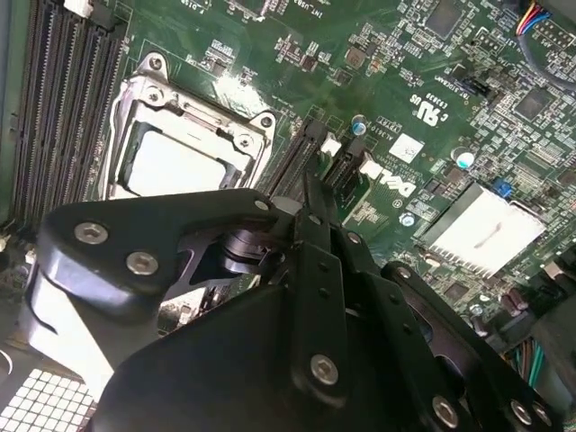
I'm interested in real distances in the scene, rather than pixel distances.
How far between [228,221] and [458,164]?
12.1cm

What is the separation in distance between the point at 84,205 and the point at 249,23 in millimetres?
110

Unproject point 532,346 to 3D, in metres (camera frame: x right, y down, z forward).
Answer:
(0.145, 0.079, 0.208)

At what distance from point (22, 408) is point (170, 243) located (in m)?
0.219

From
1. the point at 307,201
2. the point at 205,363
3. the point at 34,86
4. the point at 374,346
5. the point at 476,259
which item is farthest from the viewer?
the point at 476,259

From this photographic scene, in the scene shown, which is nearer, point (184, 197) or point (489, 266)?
point (184, 197)

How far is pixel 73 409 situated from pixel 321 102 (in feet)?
0.797

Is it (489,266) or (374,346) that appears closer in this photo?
(374,346)

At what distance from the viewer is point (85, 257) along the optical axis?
68 millimetres

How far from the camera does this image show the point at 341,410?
6.1cm

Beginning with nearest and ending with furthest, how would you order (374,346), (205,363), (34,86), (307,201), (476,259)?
1. (205,363)
2. (374,346)
3. (307,201)
4. (34,86)
5. (476,259)

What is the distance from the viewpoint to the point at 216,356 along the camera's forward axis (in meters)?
0.066

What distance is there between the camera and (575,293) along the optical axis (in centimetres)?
18.8

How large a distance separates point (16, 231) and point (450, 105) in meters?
0.247

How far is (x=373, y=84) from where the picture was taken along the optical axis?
16.0cm

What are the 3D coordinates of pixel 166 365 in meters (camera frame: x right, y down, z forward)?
(-0.020, 0.026, 0.060)

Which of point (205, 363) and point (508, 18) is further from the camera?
point (508, 18)

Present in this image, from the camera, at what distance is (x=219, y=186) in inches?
7.35

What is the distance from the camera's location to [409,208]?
0.194 m

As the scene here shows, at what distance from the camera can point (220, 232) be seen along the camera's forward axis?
10.6cm

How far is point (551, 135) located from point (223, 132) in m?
0.156

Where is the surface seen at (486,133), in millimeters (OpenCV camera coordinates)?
(96, -38, 169)

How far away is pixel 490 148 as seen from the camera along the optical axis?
0.568 feet
